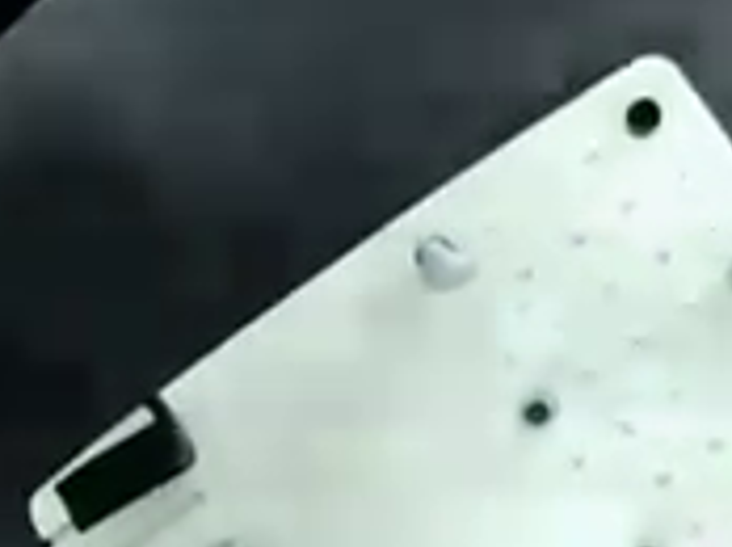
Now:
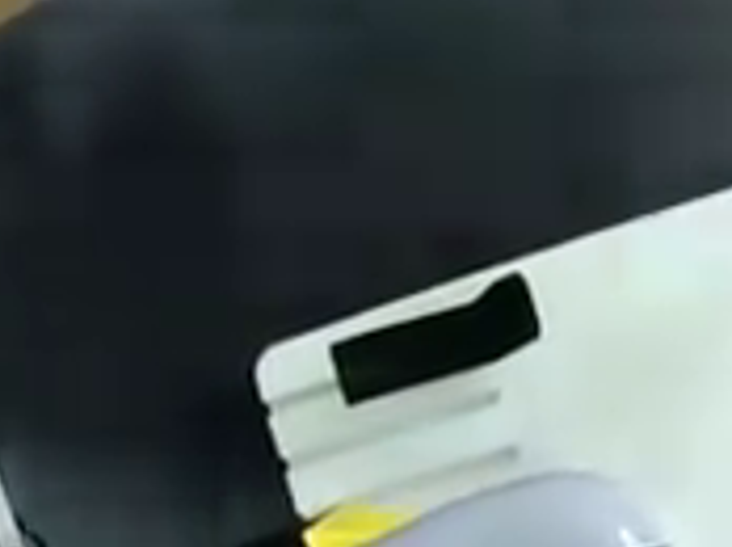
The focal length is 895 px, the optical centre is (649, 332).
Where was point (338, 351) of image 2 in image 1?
[63, 488]
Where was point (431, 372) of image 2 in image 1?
[137, 490]
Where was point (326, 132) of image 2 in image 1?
[36, 293]
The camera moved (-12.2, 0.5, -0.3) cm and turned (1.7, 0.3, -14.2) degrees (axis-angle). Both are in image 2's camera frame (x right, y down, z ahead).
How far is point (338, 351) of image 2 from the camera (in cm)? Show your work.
Match in image 1: (63, 488)
Lens distortion: too large to triangulate
Depth ≈ 26.3 cm
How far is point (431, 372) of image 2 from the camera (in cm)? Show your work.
Match in image 1: (137, 490)
Lens distortion: too large to triangulate
Depth ≈ 26.8 cm
